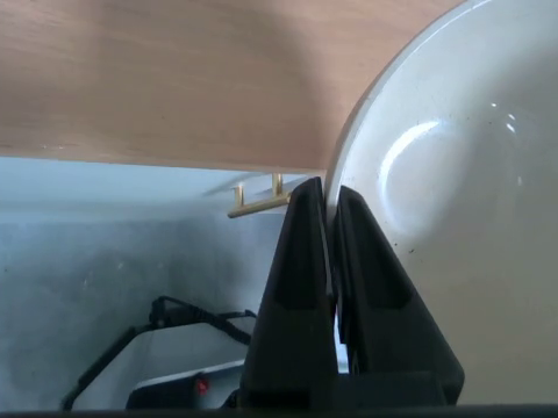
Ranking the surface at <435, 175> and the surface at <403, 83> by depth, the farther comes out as the surface at <435, 175>.
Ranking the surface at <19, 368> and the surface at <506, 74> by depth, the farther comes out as the surface at <19, 368>.
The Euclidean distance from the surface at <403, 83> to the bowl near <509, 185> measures 7.5 cm.
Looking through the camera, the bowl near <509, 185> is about 16.5 cm away.
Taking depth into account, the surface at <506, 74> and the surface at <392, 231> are 7.8 cm apart.
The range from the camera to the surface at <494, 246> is 16.6 cm.
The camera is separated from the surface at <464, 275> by 16.3 cm.
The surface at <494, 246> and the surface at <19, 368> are 95.4 cm apart.
